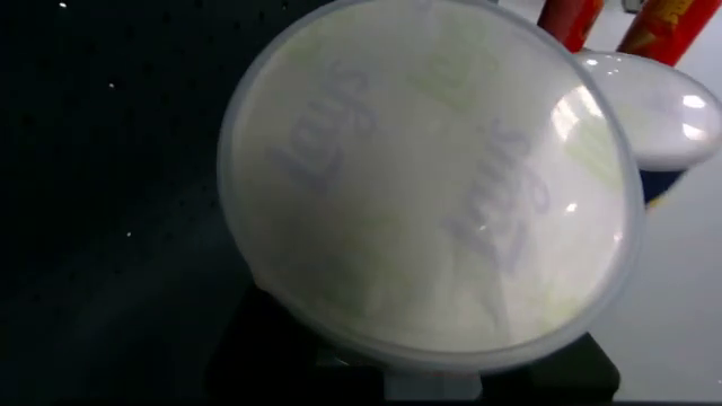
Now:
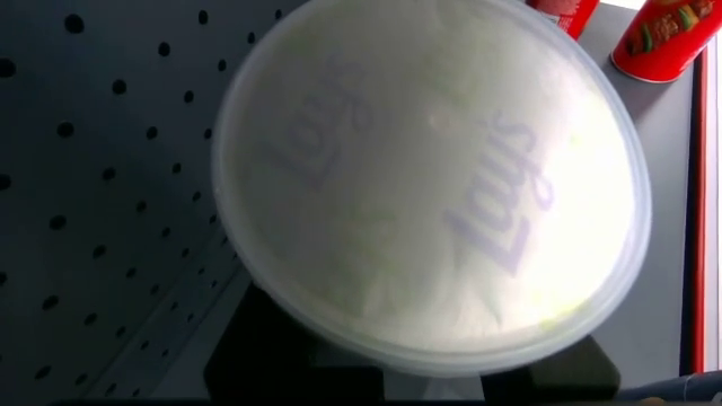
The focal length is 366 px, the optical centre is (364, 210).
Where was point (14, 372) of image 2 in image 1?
[179, 143]
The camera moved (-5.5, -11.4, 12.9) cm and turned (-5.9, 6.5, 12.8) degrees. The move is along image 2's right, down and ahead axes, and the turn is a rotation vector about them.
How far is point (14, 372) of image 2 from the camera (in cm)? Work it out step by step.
Same point in image 1: (179, 143)
Lens distortion: small
With the camera's turn undone = (179, 143) rotated by (5.9, -6.5, -12.8) degrees = (103, 149)
Parallax in y = 149 - 372 = -223 px
Pixels from centre = 149 - 210 = -61 px
Depth = (focal length * move down - pixels from centre * move ahead) / parallax = (366 * (-11.4) - (-61) * 12.9) / (-223) = (-4172.4 - (-786.9)) / (-223) = -3385.5 / (-223) = 15.2 cm
